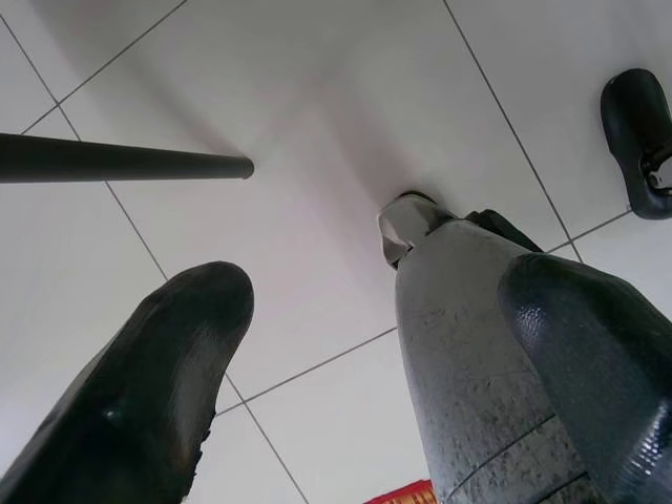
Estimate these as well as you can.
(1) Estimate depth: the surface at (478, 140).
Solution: The surface at (478, 140) appears at a camera distance of 57.5 cm.
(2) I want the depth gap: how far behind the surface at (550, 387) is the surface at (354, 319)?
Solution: The distance from the camera to the surface at (354, 319) exceeds that to the surface at (550, 387) by 55.6 cm.
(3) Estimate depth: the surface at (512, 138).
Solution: Seen from the camera, the surface at (512, 138) lies at a depth of 57.1 cm.
